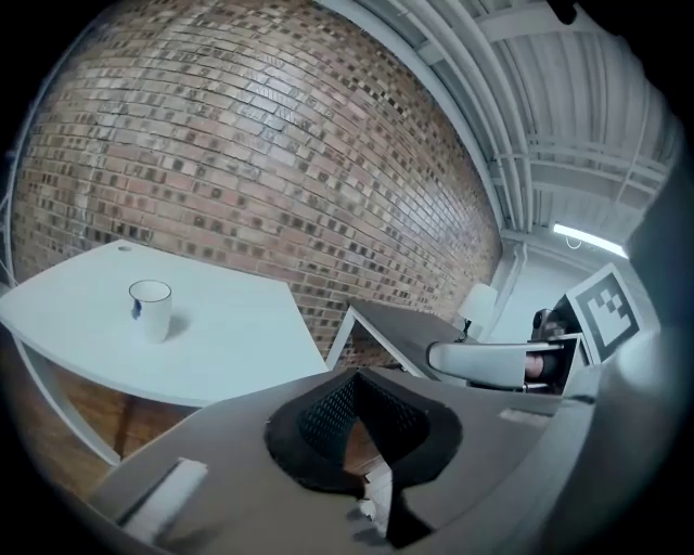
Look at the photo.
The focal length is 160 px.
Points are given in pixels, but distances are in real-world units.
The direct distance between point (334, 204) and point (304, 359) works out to 26.7 in.
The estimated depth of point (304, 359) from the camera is 13.6 in.
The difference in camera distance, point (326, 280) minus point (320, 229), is 4.7 in.
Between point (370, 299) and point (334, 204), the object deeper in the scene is point (370, 299).
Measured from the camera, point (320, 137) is 23.2 in away.
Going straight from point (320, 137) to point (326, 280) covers 27.8 in.
